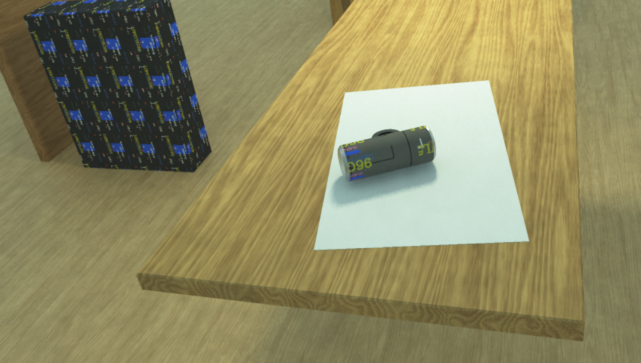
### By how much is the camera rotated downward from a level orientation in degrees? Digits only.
32

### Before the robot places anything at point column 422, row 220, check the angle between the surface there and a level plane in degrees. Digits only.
0

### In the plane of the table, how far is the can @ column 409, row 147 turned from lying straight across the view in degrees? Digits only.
12

